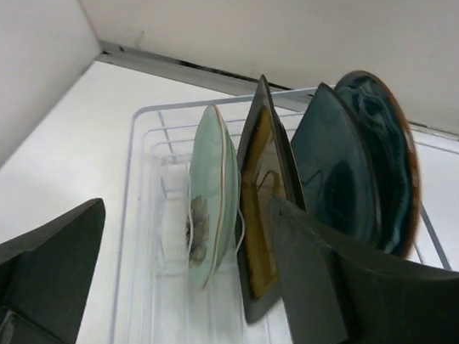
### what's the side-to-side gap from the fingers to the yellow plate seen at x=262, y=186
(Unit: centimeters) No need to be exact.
Right by 7cm.

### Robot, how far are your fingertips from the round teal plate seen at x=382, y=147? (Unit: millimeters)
Around 193mm.

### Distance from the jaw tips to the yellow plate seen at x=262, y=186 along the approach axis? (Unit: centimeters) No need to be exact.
Around 12cm.

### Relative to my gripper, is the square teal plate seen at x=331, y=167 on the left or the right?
Right.

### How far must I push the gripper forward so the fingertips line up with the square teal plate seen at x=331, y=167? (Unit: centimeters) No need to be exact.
Around 11cm.

